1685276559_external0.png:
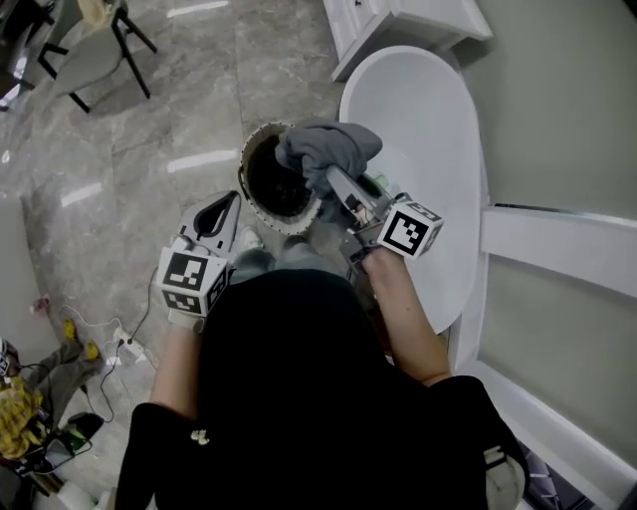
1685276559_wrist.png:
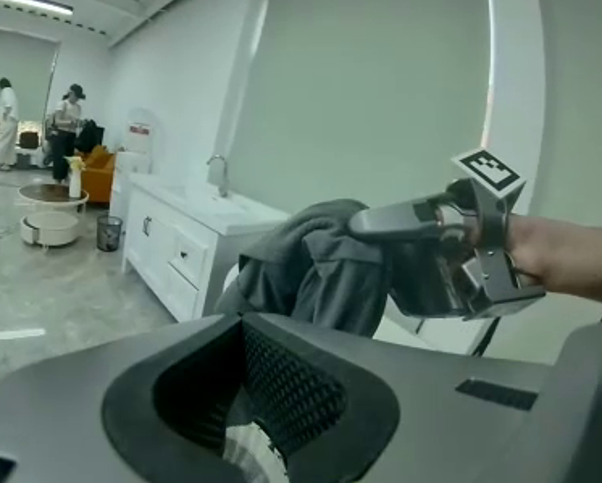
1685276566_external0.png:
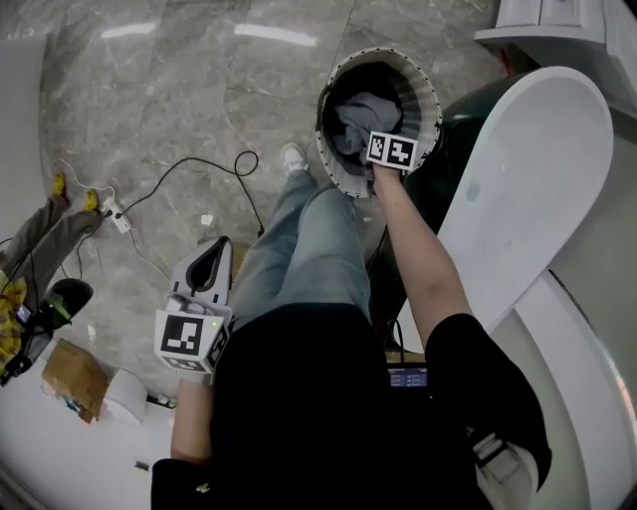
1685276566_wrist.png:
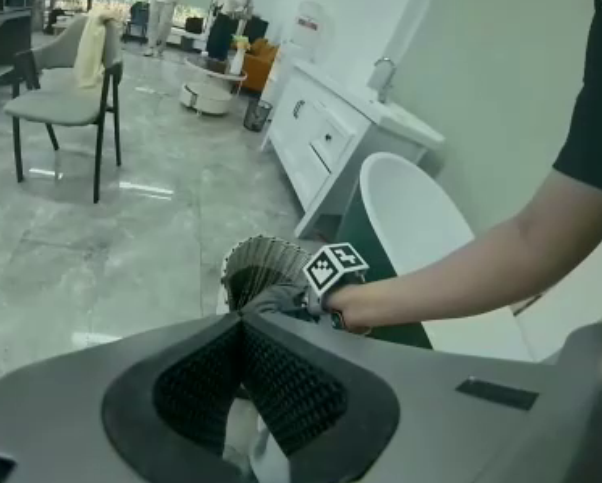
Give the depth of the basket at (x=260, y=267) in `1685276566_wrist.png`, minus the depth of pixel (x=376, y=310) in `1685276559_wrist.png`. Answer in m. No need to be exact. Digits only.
0.6
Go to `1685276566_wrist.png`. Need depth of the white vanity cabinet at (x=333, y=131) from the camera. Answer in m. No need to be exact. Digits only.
1.2
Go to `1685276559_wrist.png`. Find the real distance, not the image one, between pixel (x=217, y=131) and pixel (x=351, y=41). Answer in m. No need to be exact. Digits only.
1.1
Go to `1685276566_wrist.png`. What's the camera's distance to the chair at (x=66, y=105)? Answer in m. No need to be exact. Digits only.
0.6
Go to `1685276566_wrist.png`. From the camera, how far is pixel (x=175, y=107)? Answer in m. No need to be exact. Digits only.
1.8
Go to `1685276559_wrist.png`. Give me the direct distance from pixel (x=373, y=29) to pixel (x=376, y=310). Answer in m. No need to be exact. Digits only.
1.6
